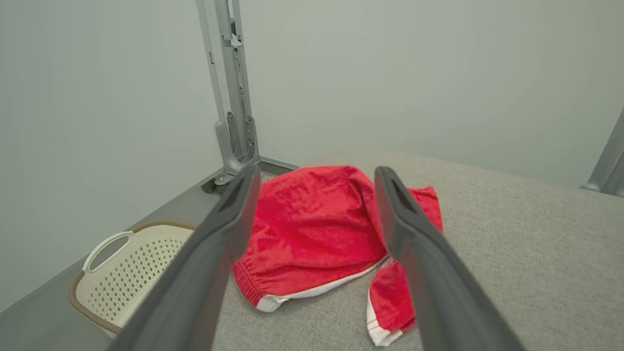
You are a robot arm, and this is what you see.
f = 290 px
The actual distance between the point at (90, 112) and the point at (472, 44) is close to 84.5 cm.
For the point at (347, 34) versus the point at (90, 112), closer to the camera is the point at (90, 112).
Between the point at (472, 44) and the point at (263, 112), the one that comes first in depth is the point at (472, 44).
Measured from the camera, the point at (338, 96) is 81.3 cm away.
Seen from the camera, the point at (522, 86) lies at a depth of 60.0 cm.
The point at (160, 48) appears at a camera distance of 68.9 cm.
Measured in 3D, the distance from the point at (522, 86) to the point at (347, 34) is 41.8 cm.
